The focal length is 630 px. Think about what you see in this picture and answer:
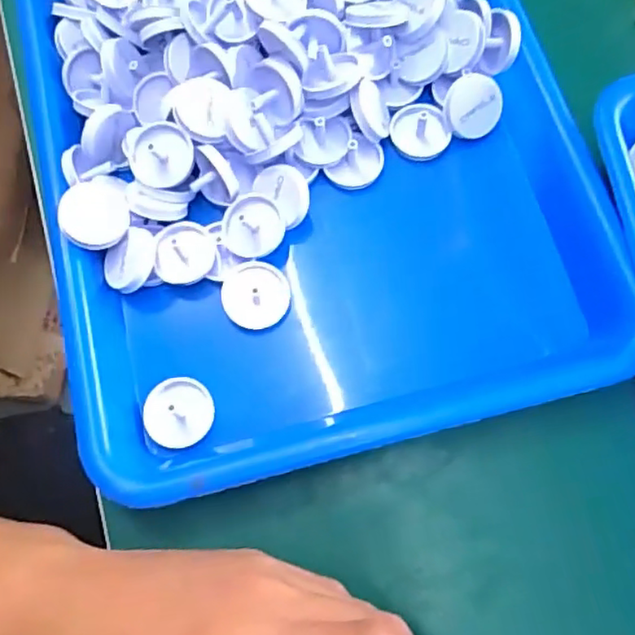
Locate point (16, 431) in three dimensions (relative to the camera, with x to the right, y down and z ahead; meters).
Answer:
(-0.245, 0.093, 0.514)

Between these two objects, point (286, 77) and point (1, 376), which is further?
point (1, 376)

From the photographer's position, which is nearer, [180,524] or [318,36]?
[180,524]

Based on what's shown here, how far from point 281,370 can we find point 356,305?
0.070 m

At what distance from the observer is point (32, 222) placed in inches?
33.83

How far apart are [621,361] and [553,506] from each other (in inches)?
2.73

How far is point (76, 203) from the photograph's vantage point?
0.954ft

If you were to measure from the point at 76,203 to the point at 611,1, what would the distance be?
313 mm

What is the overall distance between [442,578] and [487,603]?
0.021 m

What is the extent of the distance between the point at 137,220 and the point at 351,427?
143 millimetres

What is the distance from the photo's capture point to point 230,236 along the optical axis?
313mm

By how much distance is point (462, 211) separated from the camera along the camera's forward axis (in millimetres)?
332

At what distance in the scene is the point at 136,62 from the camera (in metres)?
0.322

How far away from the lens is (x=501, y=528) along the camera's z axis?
27.1 centimetres

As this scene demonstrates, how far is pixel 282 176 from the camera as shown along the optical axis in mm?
303

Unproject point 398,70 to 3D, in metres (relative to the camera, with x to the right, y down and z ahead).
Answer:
(0.043, -0.130, 0.332)

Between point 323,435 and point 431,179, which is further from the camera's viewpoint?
point 431,179

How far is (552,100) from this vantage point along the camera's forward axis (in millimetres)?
321

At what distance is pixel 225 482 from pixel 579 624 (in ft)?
0.512

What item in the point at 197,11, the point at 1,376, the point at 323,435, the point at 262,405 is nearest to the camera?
the point at 323,435

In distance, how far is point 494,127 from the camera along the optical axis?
1.066ft

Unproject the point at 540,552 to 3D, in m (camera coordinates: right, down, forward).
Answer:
(0.095, 0.100, 0.269)

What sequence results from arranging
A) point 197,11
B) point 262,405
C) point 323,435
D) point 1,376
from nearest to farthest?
point 323,435
point 262,405
point 197,11
point 1,376
